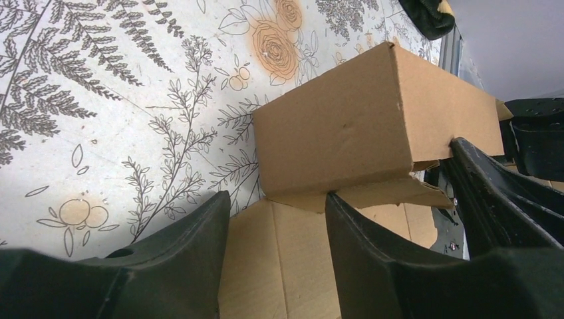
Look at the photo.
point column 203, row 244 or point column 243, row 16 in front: Point column 203, row 244
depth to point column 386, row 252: 7.4 centimetres
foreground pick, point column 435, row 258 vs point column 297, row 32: Point column 435, row 258
